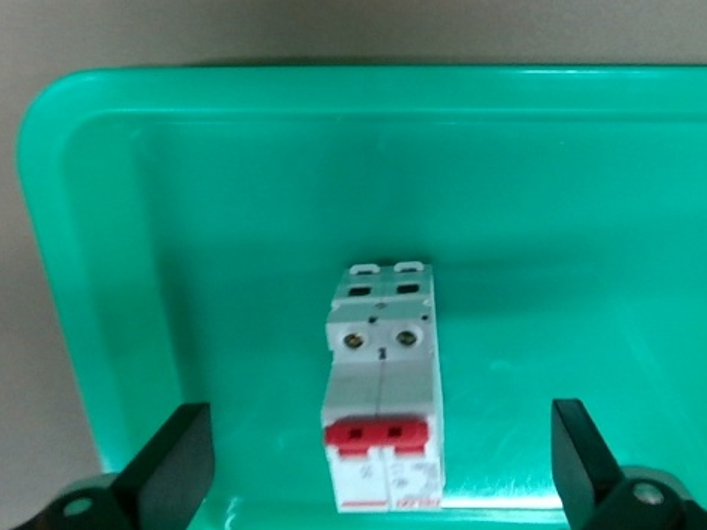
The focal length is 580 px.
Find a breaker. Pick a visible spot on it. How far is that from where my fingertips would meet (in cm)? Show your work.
Where the fingertips would meet: at (381, 411), depth ≈ 16.4 cm
Breaker: at (381, 365), depth ≈ 19.2 cm
Ahead = object depth - fingertip depth = 19.2 - 16.4 = 2.8 cm
Right of the fingertips ≈ -0.2 cm
Down from the fingertips ≈ -0.5 cm
Total distance = sqrt(ahead^2 + right^2 + down^2) = sqrt(2.8^2 + (-0.2)^2 + (-0.5)^2) = 2.9 cm
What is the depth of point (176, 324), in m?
0.242
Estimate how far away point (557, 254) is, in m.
0.226
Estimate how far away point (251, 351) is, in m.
0.247
